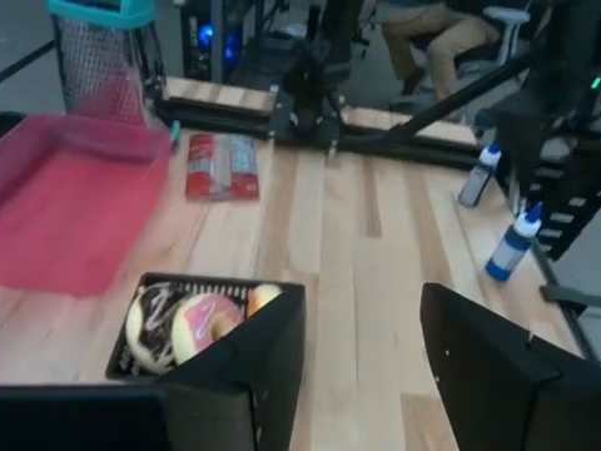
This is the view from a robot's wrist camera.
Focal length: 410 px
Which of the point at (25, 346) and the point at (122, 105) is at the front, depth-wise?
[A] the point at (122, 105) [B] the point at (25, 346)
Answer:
[B] the point at (25, 346)
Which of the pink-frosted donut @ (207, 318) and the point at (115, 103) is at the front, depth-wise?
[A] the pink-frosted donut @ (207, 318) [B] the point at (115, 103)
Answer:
[A] the pink-frosted donut @ (207, 318)
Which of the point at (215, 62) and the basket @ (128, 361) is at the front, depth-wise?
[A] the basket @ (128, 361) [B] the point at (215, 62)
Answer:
[A] the basket @ (128, 361)
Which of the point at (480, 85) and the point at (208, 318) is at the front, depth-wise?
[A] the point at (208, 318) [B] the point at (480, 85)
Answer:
[A] the point at (208, 318)
